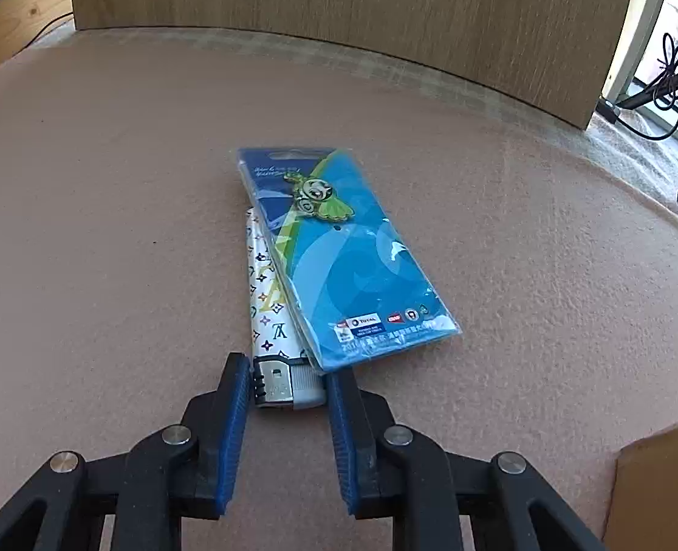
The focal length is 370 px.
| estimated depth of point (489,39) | 20cm. |
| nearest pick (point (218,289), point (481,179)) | Point (218,289). |
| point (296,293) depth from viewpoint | 12cm. |
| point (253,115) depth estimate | 19cm. |
